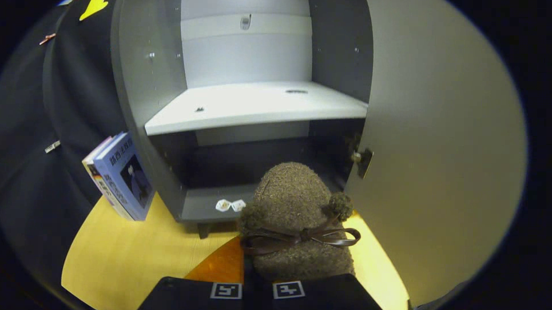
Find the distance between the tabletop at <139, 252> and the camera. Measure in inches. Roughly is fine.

12 in

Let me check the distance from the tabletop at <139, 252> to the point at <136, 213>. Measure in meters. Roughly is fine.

0.13 m

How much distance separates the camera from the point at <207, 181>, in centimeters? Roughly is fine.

38 cm

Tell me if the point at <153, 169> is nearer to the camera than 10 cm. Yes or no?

no

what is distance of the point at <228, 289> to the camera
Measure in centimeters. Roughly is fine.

6 cm

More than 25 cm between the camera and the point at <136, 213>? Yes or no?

yes

